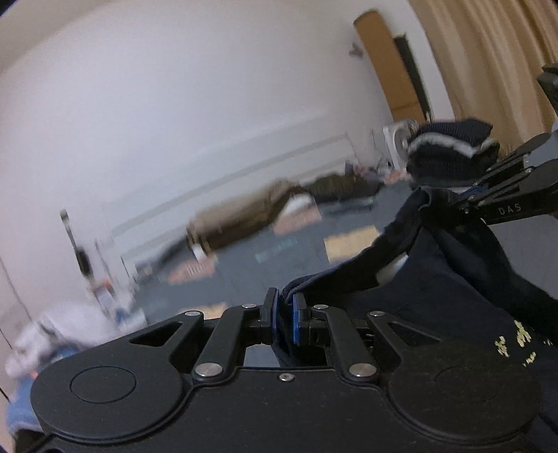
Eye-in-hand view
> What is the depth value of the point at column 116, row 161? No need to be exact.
1.4m.
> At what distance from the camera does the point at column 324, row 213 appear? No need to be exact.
1.1m.
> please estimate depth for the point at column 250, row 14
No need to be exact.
1.5m.
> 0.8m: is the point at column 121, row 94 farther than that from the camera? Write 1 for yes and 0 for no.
1
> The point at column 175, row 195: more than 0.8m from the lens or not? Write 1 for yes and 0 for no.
1
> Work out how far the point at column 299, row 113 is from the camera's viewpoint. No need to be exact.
1.7m.
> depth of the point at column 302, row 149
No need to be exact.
1.7m.
